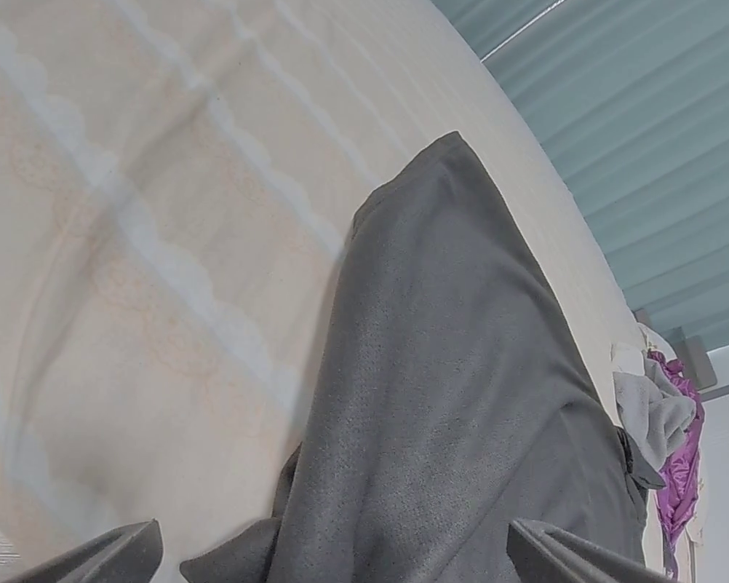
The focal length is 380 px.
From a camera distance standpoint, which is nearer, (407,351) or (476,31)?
(407,351)

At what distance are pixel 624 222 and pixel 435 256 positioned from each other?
169.7 cm

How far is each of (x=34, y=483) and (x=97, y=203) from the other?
92 millimetres

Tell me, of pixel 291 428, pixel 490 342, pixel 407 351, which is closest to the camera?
pixel 291 428

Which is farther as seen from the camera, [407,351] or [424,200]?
[424,200]

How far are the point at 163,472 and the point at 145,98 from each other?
153mm

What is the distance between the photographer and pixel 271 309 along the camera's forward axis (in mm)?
145

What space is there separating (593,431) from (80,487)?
1.478 ft

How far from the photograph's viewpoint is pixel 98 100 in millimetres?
127

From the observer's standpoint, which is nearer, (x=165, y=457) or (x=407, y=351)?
(x=165, y=457)

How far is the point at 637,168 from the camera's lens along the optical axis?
1369 mm

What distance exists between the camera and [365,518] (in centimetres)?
12.5

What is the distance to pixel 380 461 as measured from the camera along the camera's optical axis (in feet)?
0.468

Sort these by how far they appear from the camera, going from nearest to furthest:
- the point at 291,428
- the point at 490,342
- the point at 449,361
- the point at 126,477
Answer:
the point at 126,477, the point at 291,428, the point at 449,361, the point at 490,342

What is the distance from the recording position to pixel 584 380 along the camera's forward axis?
39.1 cm

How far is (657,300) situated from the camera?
159.1 cm

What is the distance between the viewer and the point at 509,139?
0.725 meters

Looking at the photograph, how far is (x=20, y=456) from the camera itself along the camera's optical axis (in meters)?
0.072

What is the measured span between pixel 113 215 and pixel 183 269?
3.1cm

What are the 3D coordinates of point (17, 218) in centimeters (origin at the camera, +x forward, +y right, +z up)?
(9.1, -10.8, 2.7)

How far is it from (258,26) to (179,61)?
101 millimetres

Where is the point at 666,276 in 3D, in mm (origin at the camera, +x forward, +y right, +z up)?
(1516, 1406, 114)

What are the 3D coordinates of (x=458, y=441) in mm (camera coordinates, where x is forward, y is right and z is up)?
(182, 49, -76)
